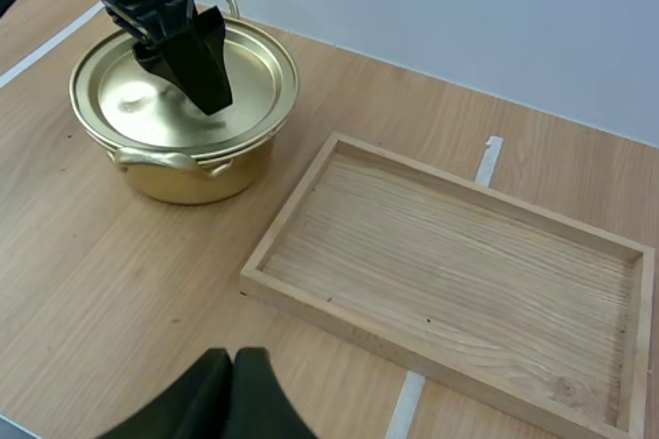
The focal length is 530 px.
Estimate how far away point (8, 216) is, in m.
0.407
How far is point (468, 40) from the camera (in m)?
0.495
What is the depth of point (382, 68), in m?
0.541
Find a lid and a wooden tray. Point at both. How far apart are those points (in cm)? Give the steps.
Lid: at (126, 107), depth ≈ 38.4 cm
Wooden tray: at (505, 299), depth ≈ 37.2 cm
Difference in the image plane ≈ 30.5 cm
Depth difference = 38.4 − 37.2 = 1.2 cm
Total distance = √(difference in the image plane² + depth difference²) = √(30.5² + 1.2²) = 30.5 cm
